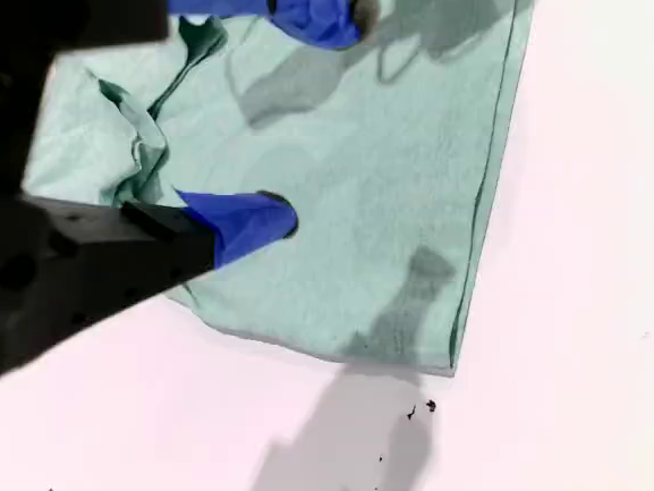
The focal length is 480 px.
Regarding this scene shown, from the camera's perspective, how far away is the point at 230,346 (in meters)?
0.212

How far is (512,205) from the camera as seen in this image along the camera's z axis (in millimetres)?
163

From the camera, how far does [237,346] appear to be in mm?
210

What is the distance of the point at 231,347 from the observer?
0.696ft

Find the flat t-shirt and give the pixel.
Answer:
(409,223)

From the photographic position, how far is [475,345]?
6.18 inches
